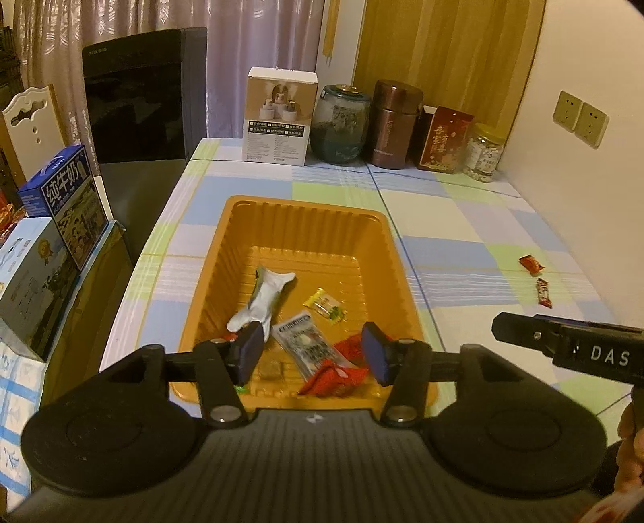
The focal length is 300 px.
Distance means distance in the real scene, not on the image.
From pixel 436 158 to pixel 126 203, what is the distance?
3.044 ft

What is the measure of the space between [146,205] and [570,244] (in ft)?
3.966

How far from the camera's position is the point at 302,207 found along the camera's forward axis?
0.390m

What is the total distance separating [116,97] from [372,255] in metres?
0.779

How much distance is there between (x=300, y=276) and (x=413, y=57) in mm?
586

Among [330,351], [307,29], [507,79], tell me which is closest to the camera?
[330,351]

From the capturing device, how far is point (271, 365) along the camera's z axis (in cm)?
27.5

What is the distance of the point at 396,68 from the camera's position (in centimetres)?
59.4

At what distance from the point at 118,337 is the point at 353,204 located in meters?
0.428

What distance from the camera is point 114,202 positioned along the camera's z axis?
2.718 feet

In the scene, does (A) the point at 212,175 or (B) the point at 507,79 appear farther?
(B) the point at 507,79

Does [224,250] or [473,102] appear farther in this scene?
[473,102]

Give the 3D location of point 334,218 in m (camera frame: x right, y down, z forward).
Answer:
(0.028, -0.048, 0.399)

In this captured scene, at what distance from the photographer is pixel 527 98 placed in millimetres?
614

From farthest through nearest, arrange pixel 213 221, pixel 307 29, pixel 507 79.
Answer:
pixel 307 29 > pixel 507 79 > pixel 213 221

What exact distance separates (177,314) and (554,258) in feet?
2.321

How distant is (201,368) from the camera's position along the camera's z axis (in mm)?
81

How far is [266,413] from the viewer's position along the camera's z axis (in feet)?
0.198

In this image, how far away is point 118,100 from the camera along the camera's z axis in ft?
2.009

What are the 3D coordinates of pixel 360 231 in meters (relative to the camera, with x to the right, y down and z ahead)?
(0.065, -0.032, 0.409)

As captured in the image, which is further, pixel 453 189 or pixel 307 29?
pixel 307 29

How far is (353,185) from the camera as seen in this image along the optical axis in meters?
0.586

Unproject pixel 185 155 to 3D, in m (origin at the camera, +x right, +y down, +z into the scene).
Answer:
(-0.363, -0.282, 0.769)
